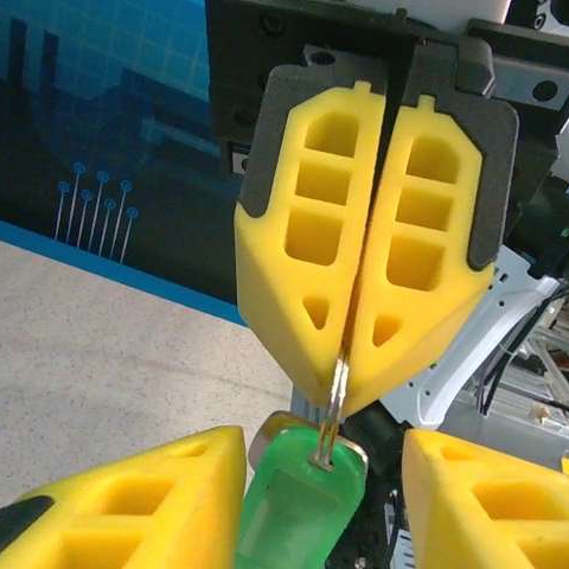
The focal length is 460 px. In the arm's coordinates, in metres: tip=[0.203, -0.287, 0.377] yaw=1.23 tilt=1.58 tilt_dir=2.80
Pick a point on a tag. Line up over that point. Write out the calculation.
Tag: at (299, 506)
Spot straight below the gripper: (322, 453)
Gap right in the image ≈ -0.003 m
Gap up in the image ≈ -0.009 m
Image right, in the arm's axes = (cos(yaw), sin(yaw)) = (cos(1.23), sin(1.23)) = (0.334, 0.942)
Image up, in the arm's axes = (-sin(yaw), cos(yaw)) = (-0.942, 0.334)
Move = gap right × image right + gap up × image up = -0.003 × (0.334, 0.942) + (-0.009) × (-0.942, 0.334) = (0.007, -0.006) m
Target = tip + move = (0.203, -0.287) + (0.007, -0.006) = (0.210, -0.293) m
Distance to move = √(0.007² + (-0.006)²) = 0.009 m
Already lined up (within 0.02 m)? 0.009 < 0.02, so yes
